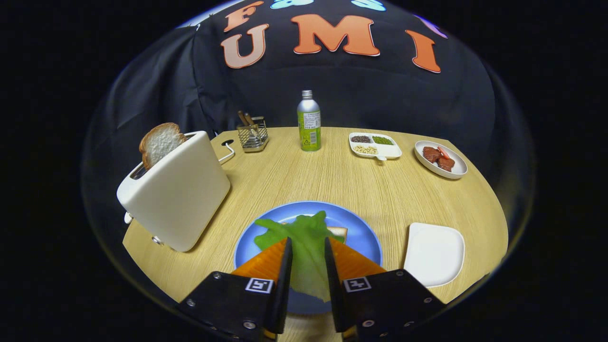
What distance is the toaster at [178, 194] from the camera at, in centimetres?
That's 17.6 cm.
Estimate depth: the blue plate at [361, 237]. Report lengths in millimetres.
Around 205 mm.
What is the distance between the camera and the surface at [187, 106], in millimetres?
The surface at [187, 106] sits about 628 mm away.
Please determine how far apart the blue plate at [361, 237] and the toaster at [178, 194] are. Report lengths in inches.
That's roughly 11.4 in.
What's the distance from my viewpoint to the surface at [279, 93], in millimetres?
Estimated at 634 mm.
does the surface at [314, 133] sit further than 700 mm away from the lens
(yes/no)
no
